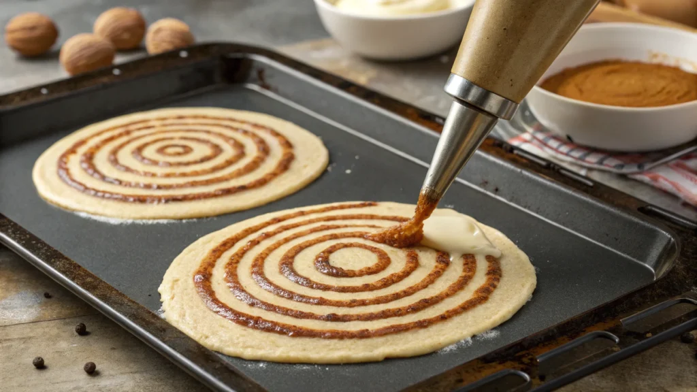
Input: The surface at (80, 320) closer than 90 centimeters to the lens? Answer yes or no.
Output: Yes.
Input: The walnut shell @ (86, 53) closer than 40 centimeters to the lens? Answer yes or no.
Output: No.
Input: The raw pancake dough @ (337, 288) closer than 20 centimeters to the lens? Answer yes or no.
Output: No.
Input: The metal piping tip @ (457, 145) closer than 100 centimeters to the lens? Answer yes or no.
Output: Yes.
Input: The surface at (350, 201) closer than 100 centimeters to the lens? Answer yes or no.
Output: Yes.
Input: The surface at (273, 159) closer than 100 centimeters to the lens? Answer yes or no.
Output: Yes.
